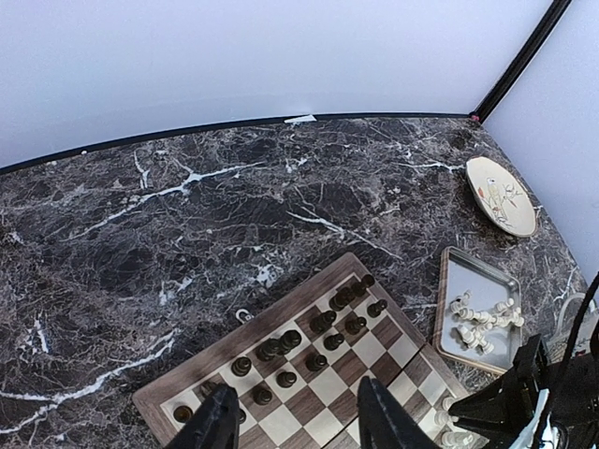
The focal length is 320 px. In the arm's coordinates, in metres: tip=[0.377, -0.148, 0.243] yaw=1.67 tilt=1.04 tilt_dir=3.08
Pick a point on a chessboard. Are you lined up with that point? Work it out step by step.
Chessboard: pixel (313, 412)
Spot straight below the gripper: (235, 410)
Gap right in the image ≈ 0.071 m
Gap up in the image ≈ -0.001 m
Image right, in the arm's axes = (cos(yaw), sin(yaw)) = (cos(1.67), sin(1.67)) = (-0.099, 0.995)
Image up, in the arm's axes = (-sin(yaw), cos(yaw)) = (-0.995, -0.099)
Move = gap right × image right + gap up × image up = 0.071 × (-0.099, 0.995) + (-0.001) × (-0.995, -0.099) = (-0.006, 0.071) m
New position = tip + move = (0.377, -0.148) + (-0.006, 0.071) = (0.371, -0.077) m
Distance to move = √((-0.006)² + 0.071²) = 0.071 m
Lined up (within 0.02 m)? 0.071 ≥ 0.02, so no
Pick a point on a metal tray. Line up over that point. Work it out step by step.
Metal tray: pixel (464, 273)
Spot straight below the gripper: (235, 410)
Gap right in the image ≈ 0.329 m
Gap up in the image ≈ 0.178 m
Image right, in the arm's axes = (cos(yaw), sin(yaw)) = (cos(1.67), sin(1.67)) = (-0.099, 0.995)
Image up, in the arm's axes = (-sin(yaw), cos(yaw)) = (-0.995, -0.099)
Move = gap right × image right + gap up × image up = 0.329 × (-0.099, 0.995) + 0.178 × (-0.995, -0.099) = (-0.210, 0.310) m
New position = tip + move = (0.377, -0.148) + (-0.210, 0.310) = (0.167, 0.162) m
Distance to move = √((-0.210)² + 0.310²) = 0.374 m
Lined up before moving (within 0.02 m)? 0.374 ≥ 0.02, so no
